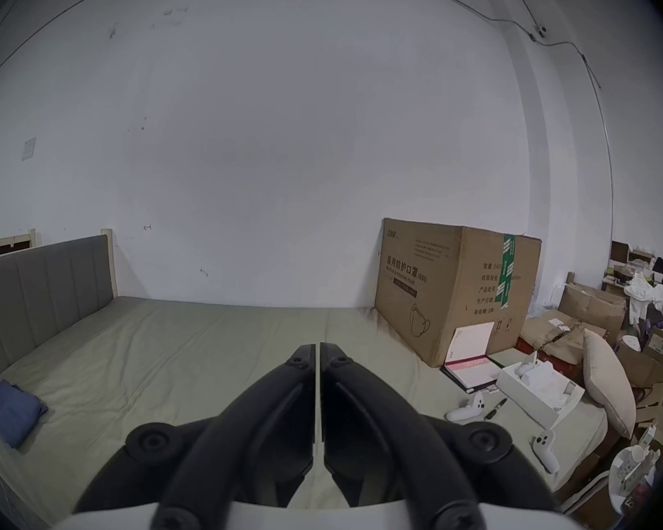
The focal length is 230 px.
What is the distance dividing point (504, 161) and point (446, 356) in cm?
143.4

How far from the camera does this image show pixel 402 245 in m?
1.022

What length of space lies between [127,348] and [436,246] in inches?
45.17

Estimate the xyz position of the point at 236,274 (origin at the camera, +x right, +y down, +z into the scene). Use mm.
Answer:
(-470, 52, 1093)

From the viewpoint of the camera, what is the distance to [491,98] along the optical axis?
3.780 ft

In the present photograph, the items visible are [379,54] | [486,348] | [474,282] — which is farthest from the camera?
[379,54]

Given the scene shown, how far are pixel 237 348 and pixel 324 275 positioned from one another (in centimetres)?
58.4

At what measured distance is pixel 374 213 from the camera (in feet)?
3.873

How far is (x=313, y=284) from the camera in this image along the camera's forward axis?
1.190 meters

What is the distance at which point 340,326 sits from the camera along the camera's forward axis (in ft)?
3.372

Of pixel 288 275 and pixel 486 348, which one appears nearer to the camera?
pixel 486 348

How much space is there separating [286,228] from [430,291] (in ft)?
2.318

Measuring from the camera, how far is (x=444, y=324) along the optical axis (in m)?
0.709

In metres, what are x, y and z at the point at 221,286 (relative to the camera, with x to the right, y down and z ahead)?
(-0.551, 0.114, 1.088)

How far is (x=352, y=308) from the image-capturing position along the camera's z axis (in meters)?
1.256

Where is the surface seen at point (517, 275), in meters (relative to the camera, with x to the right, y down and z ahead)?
(0.735, 0.051, 0.737)

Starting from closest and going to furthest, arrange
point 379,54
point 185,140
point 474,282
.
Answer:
1. point 474,282
2. point 185,140
3. point 379,54

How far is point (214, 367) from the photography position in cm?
61.9

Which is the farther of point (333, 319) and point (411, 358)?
point (333, 319)

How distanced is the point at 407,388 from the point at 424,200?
3.213 ft

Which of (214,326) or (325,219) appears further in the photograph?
(325,219)

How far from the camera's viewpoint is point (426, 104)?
1.090m

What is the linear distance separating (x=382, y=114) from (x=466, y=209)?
752 mm
